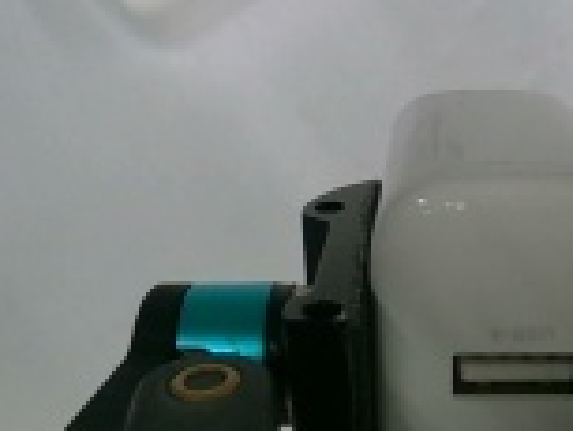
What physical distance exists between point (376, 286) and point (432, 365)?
0.011m

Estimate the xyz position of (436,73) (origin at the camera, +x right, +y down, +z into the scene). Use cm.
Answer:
(4.8, -4.5, 25.5)

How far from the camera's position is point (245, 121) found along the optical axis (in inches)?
10.16

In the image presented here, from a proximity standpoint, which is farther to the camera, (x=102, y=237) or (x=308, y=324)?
(x=102, y=237)

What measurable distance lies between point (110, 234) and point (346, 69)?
88 millimetres

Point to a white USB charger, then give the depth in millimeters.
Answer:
[518,365], 86 millimeters

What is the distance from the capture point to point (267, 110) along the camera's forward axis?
0.258 meters

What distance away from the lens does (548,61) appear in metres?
0.252

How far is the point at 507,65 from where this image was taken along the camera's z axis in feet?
0.831

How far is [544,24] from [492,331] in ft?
0.634

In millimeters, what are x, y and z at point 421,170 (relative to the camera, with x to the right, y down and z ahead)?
(15, -5, 88)

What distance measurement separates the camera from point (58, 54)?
0.265 meters

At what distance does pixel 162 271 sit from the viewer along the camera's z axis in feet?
0.838

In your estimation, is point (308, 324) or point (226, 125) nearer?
point (308, 324)

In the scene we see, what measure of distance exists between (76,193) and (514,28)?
145mm

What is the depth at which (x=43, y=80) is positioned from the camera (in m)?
0.264

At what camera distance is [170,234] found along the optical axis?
0.256 metres
